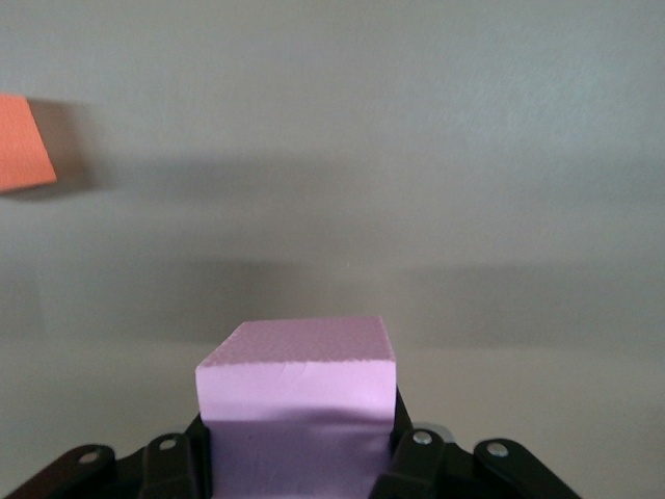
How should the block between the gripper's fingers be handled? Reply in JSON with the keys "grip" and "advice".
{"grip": "gentle but secure", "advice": "Hold it by two opposite sides and avoid squeezing hard enough to dent or mark it."}
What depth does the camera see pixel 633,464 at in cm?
Pixel 633,464 sits about 32.9 cm away.
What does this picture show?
A black gripper has a light purple block between its fingers above a plain greyish surface, with part of an orange block at the left edge.
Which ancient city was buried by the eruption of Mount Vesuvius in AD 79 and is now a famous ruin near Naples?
Pompeii was buried by that eruption.
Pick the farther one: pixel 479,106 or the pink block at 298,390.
Pixel 479,106, it's more distant.
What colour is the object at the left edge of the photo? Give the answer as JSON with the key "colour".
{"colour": "orange"}
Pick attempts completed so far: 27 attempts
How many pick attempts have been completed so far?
27 pick attempts have been completed so far.
